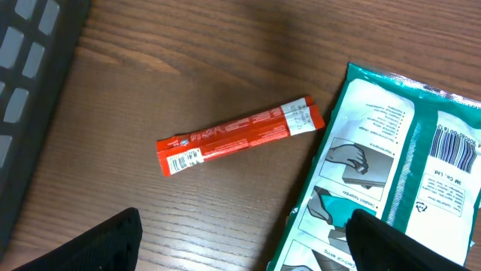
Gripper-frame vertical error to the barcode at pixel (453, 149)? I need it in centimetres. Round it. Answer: You'd move 3 centimetres down.
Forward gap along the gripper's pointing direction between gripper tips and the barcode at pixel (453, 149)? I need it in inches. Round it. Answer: About 4 inches along the axis.
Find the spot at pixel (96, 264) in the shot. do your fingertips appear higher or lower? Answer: The fingertips are higher in the shot.
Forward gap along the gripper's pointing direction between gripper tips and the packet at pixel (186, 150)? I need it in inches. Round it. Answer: About 5 inches along the axis.
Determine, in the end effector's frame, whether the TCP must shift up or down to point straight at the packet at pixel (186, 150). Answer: It's down in the gripper's frame.
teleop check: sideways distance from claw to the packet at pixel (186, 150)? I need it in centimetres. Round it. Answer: 5 centimetres left, approximately.
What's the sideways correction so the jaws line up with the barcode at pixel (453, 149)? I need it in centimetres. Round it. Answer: I'd say 18 centimetres right.
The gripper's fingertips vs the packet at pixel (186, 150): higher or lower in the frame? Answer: The gripper's fingertips are lower in the frame.
